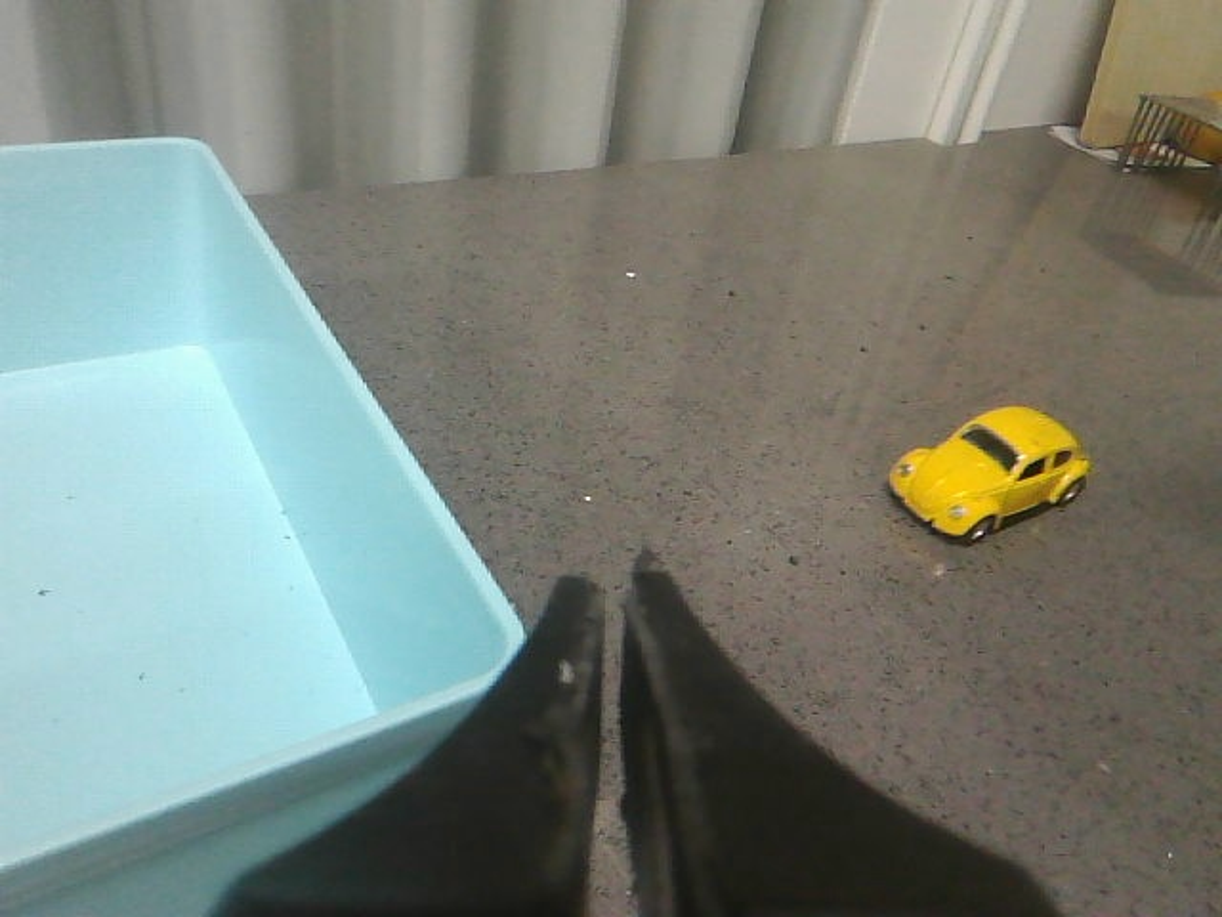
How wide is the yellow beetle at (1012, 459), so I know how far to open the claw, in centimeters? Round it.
Roughly 5cm.
